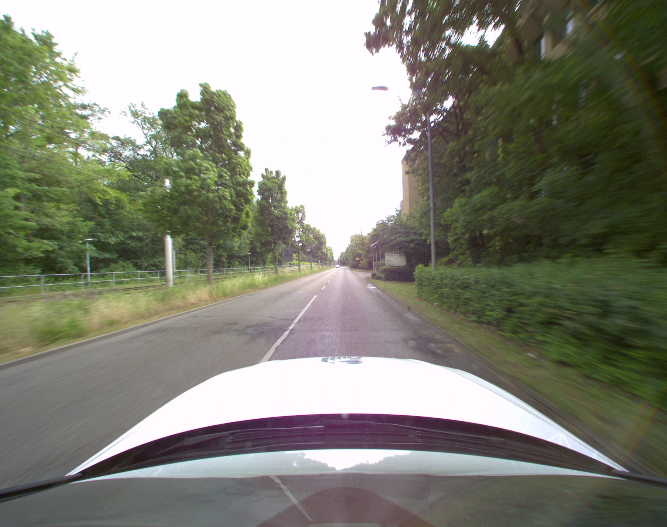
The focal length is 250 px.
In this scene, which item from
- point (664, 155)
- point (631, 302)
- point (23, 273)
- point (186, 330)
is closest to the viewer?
point (631, 302)

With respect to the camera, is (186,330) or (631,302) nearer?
(631,302)

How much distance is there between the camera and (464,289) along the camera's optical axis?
21.1 ft

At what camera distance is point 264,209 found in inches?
939

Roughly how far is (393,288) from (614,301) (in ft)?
36.9

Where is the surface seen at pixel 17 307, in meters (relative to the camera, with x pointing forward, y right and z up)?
(5.32, -6.84, -0.95)

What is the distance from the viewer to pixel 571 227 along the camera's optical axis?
469cm

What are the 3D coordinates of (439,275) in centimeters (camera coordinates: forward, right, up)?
(819, 333, -43)

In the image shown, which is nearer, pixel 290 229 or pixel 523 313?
pixel 523 313

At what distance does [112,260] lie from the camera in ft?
83.3

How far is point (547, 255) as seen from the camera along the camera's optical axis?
547 centimetres

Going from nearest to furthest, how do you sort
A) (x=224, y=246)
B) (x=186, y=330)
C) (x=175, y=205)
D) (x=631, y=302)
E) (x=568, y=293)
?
(x=631, y=302)
(x=568, y=293)
(x=186, y=330)
(x=175, y=205)
(x=224, y=246)

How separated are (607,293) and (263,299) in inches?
423

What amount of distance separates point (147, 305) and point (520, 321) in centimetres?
996

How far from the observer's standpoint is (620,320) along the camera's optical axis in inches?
106

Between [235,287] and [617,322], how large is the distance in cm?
1380

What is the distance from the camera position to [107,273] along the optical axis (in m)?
23.3

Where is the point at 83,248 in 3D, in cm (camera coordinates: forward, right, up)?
(2000, -2041, 103)

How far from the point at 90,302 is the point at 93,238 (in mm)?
23158

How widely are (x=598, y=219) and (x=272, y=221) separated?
2261 centimetres

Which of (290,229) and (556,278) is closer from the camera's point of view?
(556,278)

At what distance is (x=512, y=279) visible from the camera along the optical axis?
4454 millimetres

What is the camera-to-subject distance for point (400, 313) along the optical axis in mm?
7629
